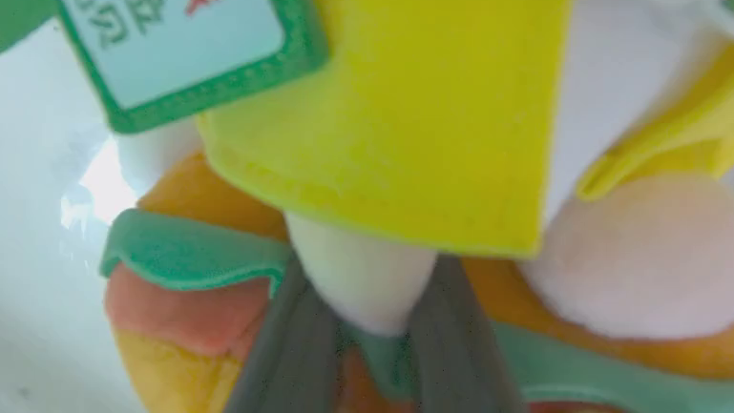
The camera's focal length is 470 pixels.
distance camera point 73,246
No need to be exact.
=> 16 cm
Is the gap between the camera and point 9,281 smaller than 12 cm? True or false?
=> False
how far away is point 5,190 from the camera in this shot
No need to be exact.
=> 14 cm
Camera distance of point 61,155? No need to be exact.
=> 14 cm
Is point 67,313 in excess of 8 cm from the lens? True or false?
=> True
